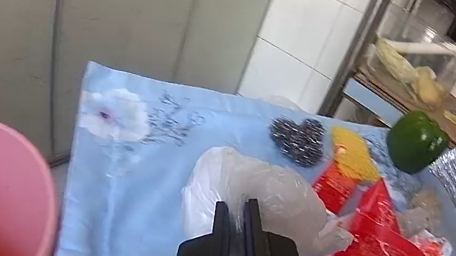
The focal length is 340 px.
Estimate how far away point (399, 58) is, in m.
0.646
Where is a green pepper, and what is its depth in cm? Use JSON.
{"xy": [415, 141], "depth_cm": 42.3}
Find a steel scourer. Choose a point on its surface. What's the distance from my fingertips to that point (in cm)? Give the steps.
Where the fingertips would meet: at (236, 214), depth ≈ 13.1 cm
Steel scourer: at (298, 139), depth ≈ 37.5 cm
Forward = object depth - fingertip depth = 37.5 - 13.1 = 24.4 cm
Right of the fingertips ≈ 6.8 cm
Down from the fingertips ≈ -2.0 cm
Distance = √(forward² + right² + down²) = √(24.4² + 6.8² + (-2.0)²) = 25.4 cm
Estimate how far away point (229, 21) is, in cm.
103.4
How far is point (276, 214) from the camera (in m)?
0.136
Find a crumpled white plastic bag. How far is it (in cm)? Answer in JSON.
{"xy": [257, 188], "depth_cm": 13.3}
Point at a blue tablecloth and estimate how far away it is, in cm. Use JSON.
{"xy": [125, 193], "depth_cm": 26.8}
